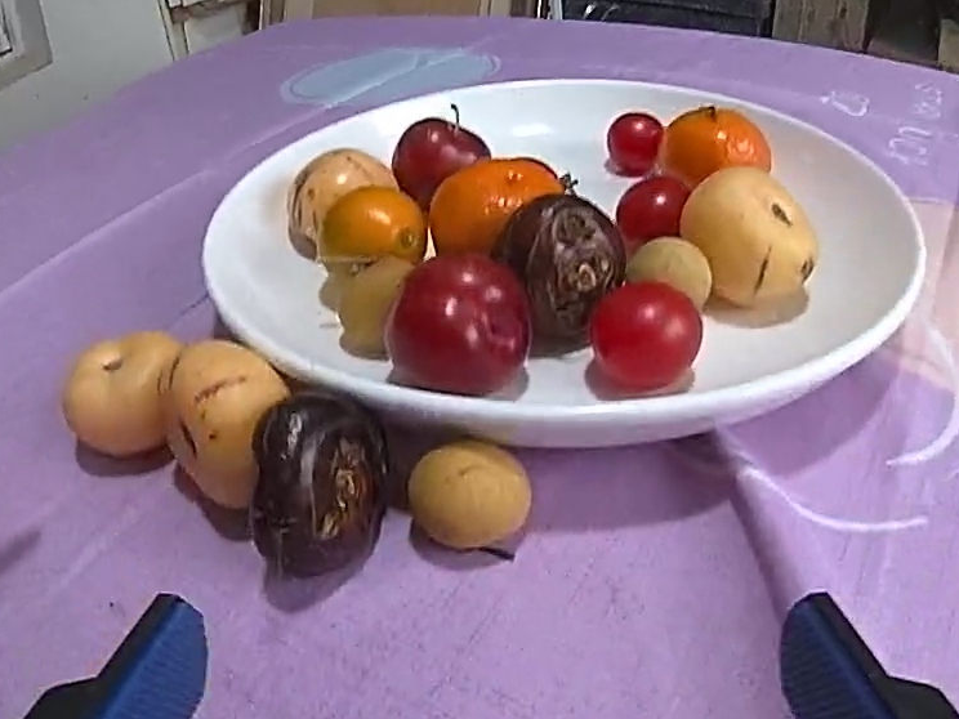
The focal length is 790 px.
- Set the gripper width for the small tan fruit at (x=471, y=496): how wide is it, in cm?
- The span of the small tan fruit at (x=471, y=496) from edge to edge is 2.9 cm.
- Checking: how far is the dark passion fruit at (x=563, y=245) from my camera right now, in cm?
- The dark passion fruit at (x=563, y=245) lies at roughly 22.9 cm from the camera.
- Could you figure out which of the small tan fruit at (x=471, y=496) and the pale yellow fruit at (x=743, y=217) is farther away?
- Between the small tan fruit at (x=471, y=496) and the pale yellow fruit at (x=743, y=217), the greater distance from the camera belongs to the pale yellow fruit.
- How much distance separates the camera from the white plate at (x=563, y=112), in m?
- From the viewpoint of this photo, the white plate at (x=563, y=112) is 0.375 m away.
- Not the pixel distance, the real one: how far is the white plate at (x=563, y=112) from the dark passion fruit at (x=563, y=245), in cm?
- The straight-line distance between the white plate at (x=563, y=112) and the dark passion fruit at (x=563, y=245) is 17.5 cm.
